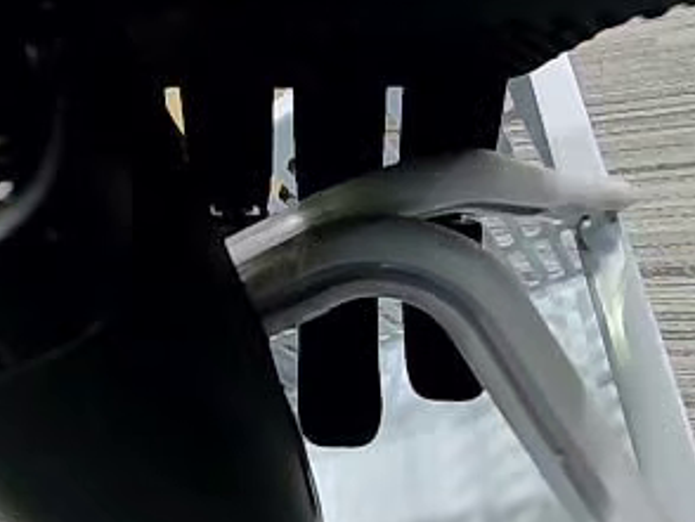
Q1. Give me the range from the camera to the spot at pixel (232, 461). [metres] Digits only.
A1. 0.065

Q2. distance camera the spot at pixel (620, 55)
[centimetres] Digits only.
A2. 95.1

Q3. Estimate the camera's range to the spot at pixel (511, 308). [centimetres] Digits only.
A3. 9.6

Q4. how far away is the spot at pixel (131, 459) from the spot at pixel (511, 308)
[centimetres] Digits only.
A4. 5.5

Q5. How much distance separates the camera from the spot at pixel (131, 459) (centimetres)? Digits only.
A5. 5.9

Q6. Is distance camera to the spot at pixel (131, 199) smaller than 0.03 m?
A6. no

